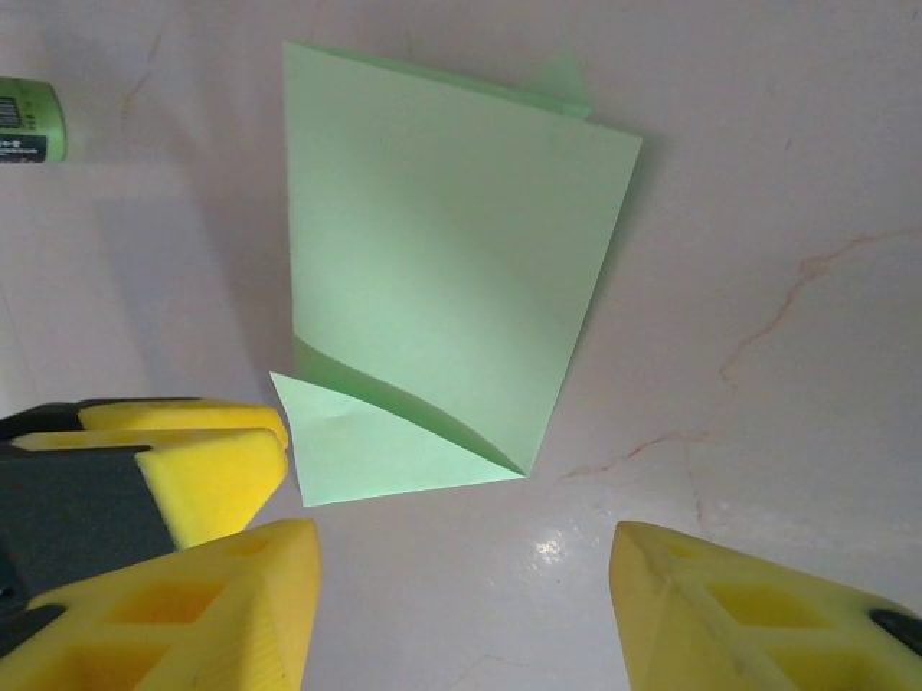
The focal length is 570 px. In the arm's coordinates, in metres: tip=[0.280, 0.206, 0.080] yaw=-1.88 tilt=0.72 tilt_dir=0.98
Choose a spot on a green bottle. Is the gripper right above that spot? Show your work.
Green bottle: pixel (25, 121)
Spot straight below the gripper: (637, 422)
Offset right in the image: about -0.380 m
Offset up in the image: about 0.095 m
Image right, in the arm's axes = (cos(yaw), sin(yaw)) = (cos(-1.88), sin(-1.88)) = (-0.304, -0.953)
Image up, in the arm's axes = (-sin(yaw), cos(yaw)) = (0.953, -0.304)
Move = offset right * image right + offset up * image up = -0.380 * (-0.304, -0.953) + 0.095 * (0.953, -0.304) = (0.206, 0.333) m
Target = tip + move = (0.280, 0.206) + (0.206, 0.333) = (0.486, 0.539) m
Length of the move = sqrt(0.206^2 + 0.333^2) = 0.392 m
Lined up (within 0.02 m)? 0.392 >= 0.02, so no
